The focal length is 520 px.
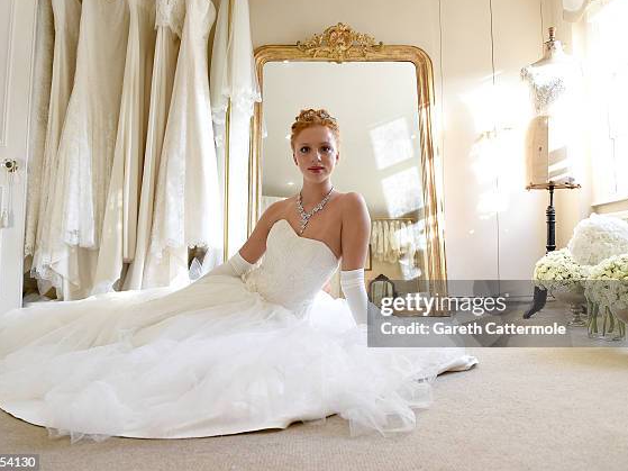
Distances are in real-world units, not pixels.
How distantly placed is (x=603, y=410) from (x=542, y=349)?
40.3 inches

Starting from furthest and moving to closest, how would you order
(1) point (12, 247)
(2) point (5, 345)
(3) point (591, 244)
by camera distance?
1. (1) point (12, 247)
2. (3) point (591, 244)
3. (2) point (5, 345)

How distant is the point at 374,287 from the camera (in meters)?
3.53

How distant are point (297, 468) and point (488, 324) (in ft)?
7.31

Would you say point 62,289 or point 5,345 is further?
point 62,289

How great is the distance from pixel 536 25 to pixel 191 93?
2.59m

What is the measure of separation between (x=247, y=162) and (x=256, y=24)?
1.05 meters

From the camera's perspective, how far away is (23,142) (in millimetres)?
2984

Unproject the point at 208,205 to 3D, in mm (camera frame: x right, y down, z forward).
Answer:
(-623, -179, 3026)

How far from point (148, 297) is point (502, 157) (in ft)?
9.05

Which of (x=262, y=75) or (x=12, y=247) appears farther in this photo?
(x=262, y=75)

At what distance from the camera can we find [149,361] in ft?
4.25

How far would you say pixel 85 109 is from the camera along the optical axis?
3.06m

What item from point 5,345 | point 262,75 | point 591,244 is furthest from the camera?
point 262,75

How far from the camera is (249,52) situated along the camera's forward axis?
329cm

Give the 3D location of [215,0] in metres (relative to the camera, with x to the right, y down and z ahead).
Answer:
(-0.70, -1.66, 3.61)

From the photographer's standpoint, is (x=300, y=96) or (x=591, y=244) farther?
(x=300, y=96)

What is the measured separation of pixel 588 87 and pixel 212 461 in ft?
11.7

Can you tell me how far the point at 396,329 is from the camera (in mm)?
1952

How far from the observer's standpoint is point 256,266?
84.1 inches

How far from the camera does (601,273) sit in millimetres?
2101

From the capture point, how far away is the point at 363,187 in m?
3.57

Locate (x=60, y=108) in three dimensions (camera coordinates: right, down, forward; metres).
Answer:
(-1.56, -0.78, 3.12)
